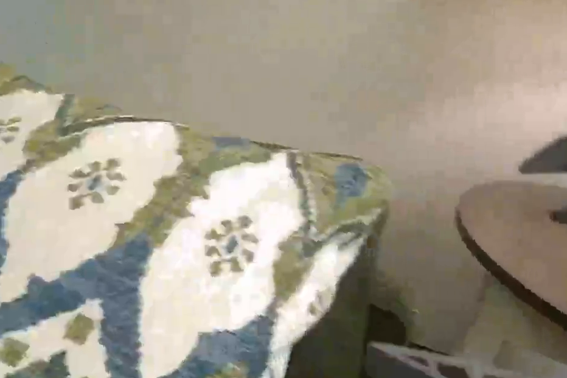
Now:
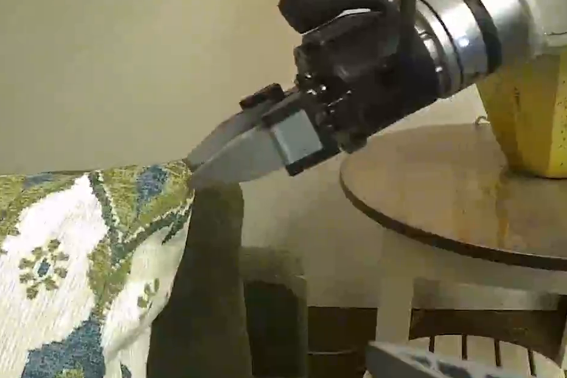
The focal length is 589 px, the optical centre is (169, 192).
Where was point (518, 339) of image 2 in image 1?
out of view
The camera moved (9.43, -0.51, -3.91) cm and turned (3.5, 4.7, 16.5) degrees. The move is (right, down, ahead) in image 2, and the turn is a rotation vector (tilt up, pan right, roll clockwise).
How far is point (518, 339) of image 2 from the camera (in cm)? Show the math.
Match in image 1: out of view, so can't triangulate
Depth ≈ 140.8 cm
